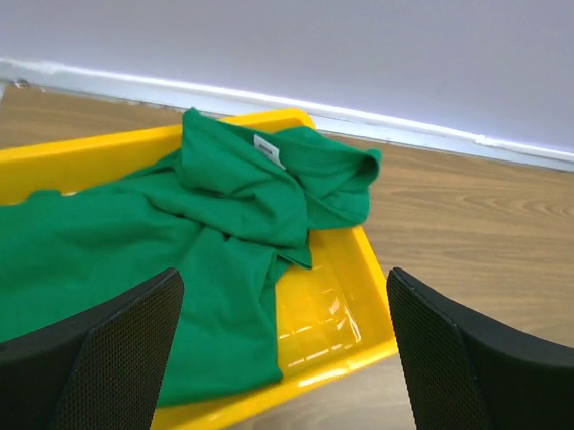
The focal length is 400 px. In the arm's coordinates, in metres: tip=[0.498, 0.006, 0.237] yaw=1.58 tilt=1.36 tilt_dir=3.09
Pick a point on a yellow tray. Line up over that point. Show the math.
Yellow tray: at (335, 331)
Spot straight below the gripper: (227, 352)
Offset right in the picture ≈ 0.100 m
Offset up in the picture ≈ 0.028 m
Picture right, in the arm's axes = (cos(yaw), sin(yaw)) = (cos(1.58), sin(1.58)) = (-0.009, 1.000)
Picture up, in the arm's axes = (-sin(yaw), cos(yaw)) = (-1.000, -0.009)
Move = offset right · picture right + offset up · picture up = 0.100 · (-0.009, 1.000) + 0.028 · (-1.000, -0.009) = (-0.029, 0.100) m
Target = tip + move = (0.498, 0.006) + (-0.029, 0.100) = (0.469, 0.106) m
Distance to move = √((-0.029)² + 0.100²) = 0.104 m
Already lined up (within 0.02 m)? 0.104 ≥ 0.02, so no
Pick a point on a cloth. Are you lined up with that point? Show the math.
Cloth: at (225, 212)
Spot straight below the gripper: (227, 352)
Offset right in the picture ≈ -0.013 m
Offset up in the picture ≈ 0.112 m
Picture right, in the arm's axes = (cos(yaw), sin(yaw)) = (cos(1.58), sin(1.58)) = (-0.009, 1.000)
Picture up, in the arm's axes = (-sin(yaw), cos(yaw)) = (-1.000, -0.009)
Move = offset right · picture right + offset up · picture up = -0.013 · (-0.009, 1.000) + 0.112 · (-1.000, -0.009) = (-0.112, -0.014) m
Target = tip + move = (0.498, 0.006) + (-0.112, -0.014) = (0.386, -0.008) m
Distance to move = √((-0.112)² + (-0.014)²) = 0.113 m
Lined up (within 0.02 m)? 0.113 ≥ 0.02, so no
